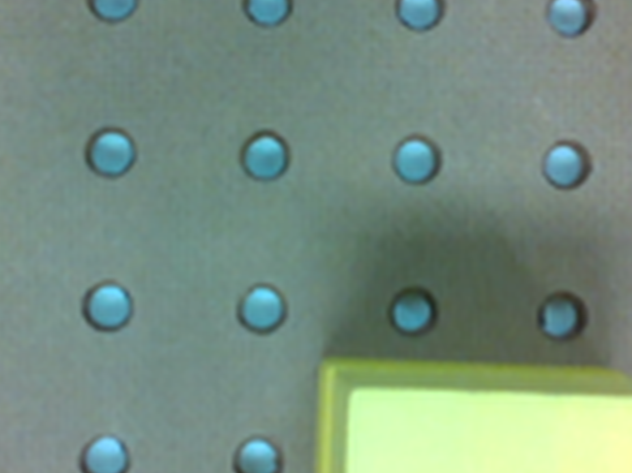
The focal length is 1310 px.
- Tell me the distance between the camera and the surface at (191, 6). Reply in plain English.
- That's 21.4cm.
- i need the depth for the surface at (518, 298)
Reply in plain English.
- The camera is 22.3cm from the surface at (518, 298).
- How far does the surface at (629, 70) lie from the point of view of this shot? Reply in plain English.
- Depth: 22.4cm.
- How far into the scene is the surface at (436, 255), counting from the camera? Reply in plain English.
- 22.1cm.
